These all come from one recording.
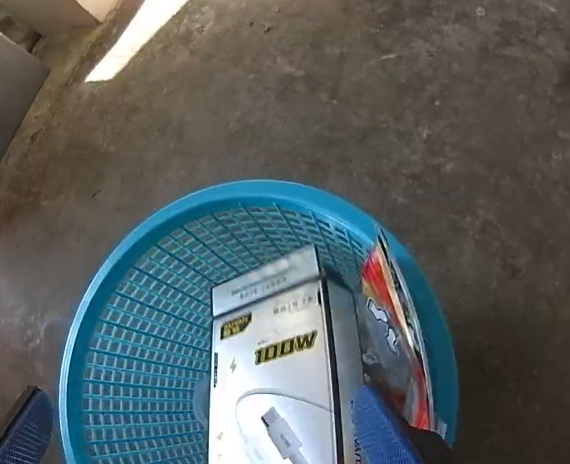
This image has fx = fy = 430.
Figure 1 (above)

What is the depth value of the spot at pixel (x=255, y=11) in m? 0.662
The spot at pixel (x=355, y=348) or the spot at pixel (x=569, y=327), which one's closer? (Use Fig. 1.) spot at pixel (x=355, y=348)
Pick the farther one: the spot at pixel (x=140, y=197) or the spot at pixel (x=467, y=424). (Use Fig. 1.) spot at pixel (x=140, y=197)
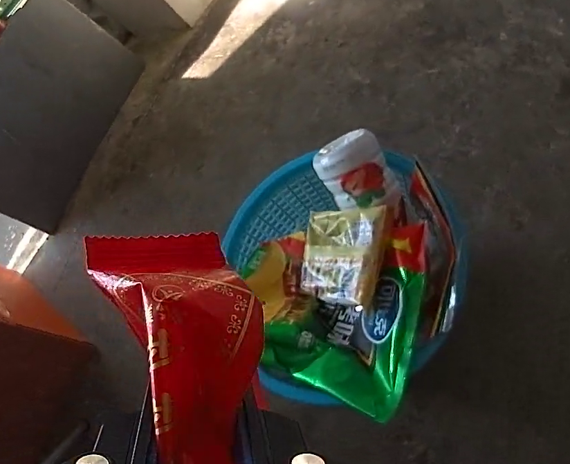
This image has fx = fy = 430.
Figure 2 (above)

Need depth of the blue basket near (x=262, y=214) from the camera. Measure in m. 0.468
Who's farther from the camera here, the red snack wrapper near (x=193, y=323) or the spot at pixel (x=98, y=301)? spot at pixel (x=98, y=301)
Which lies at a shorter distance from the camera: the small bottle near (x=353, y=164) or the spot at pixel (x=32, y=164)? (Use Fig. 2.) small bottle near (x=353, y=164)
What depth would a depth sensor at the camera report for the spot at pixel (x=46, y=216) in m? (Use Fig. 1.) 0.672
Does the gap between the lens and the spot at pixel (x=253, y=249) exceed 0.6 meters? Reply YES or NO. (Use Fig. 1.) NO
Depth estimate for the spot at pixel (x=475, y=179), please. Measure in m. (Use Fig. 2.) 0.593
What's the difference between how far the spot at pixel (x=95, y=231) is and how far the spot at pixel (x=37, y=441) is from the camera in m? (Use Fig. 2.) 0.237
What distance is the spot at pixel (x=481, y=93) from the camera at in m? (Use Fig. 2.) 0.637
